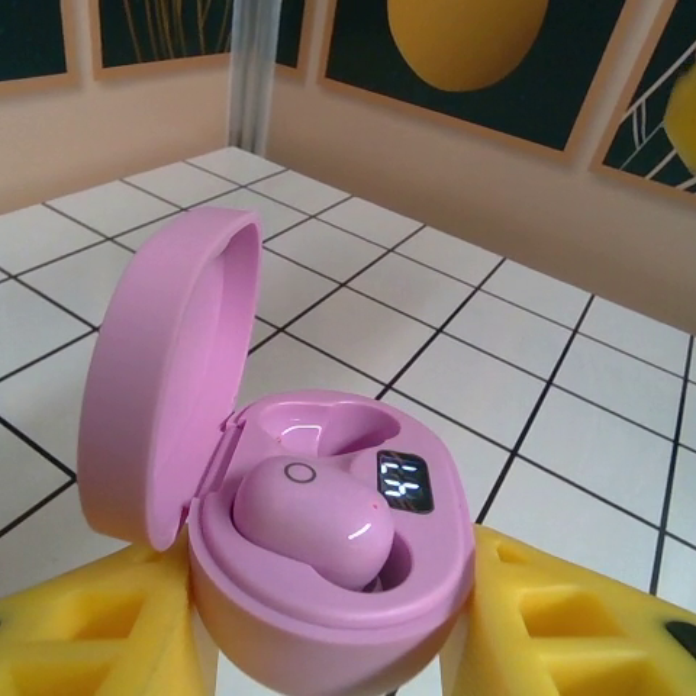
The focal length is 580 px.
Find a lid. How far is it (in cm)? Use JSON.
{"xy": [167, 377], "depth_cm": 5.6}
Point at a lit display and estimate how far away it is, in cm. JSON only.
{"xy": [403, 482], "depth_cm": 8.7}
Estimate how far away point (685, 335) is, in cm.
56.7
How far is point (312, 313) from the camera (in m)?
0.493
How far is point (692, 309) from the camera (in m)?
0.621
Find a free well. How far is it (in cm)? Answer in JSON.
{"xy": [334, 428], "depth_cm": 10.9}
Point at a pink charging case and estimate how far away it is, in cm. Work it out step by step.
Pixel: (334, 580)
Opposite edges: (113, 298), (419, 669)
Size in pixels = √((419 − 113)² + (669 − 298)²) = 481 px
Physical size ≈ 5.5 cm
Depth = focal length × physical size / size in pixels = 580 × 5.5 / 481 = 6.6 cm
